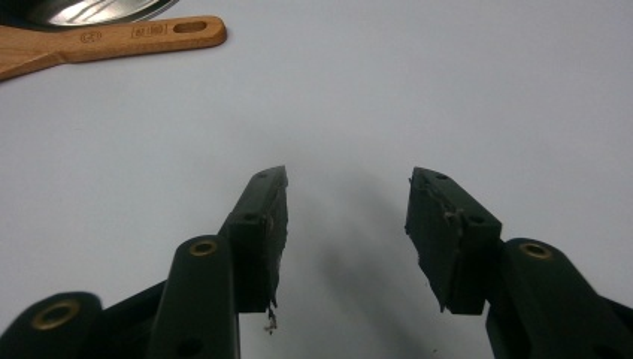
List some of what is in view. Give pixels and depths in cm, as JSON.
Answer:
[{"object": "spatula handle", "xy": [112, 41], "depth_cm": 19.0}]

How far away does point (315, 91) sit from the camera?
185mm

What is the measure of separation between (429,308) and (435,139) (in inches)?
3.35

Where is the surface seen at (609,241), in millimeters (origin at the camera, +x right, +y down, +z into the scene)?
(132, 28, 145)

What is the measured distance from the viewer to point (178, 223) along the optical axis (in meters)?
0.14

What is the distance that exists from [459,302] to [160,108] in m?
0.17

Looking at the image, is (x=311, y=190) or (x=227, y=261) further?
(x=311, y=190)

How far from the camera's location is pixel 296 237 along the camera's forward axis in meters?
0.14

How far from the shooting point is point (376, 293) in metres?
0.13

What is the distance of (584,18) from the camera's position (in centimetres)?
22.3

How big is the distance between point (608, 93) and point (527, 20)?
7.2cm

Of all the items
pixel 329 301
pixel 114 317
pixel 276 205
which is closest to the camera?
pixel 114 317

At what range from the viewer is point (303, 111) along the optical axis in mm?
178

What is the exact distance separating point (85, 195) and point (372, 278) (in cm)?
13.7

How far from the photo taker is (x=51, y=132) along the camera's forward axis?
16.9 centimetres

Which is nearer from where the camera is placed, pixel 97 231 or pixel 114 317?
pixel 114 317

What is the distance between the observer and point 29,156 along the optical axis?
161 millimetres

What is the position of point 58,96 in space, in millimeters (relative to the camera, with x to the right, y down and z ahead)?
(-144, -46, 181)
